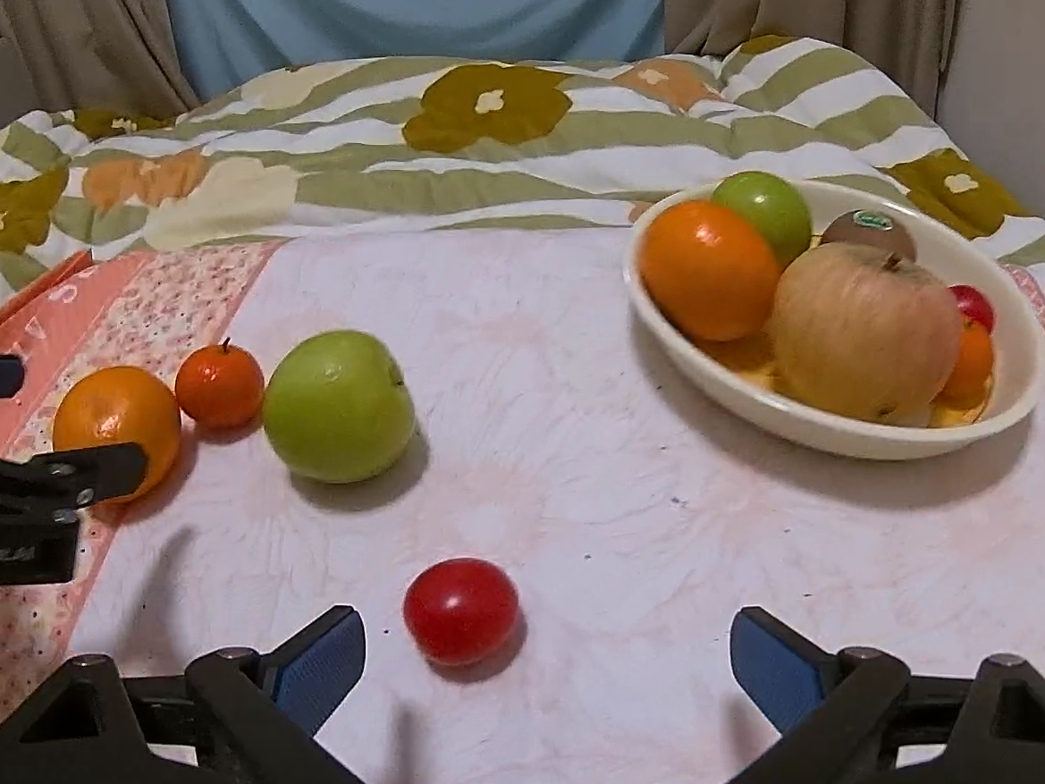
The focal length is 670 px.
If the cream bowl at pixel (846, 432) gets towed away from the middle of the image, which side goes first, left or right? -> right
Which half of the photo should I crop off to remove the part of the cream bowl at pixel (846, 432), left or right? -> right
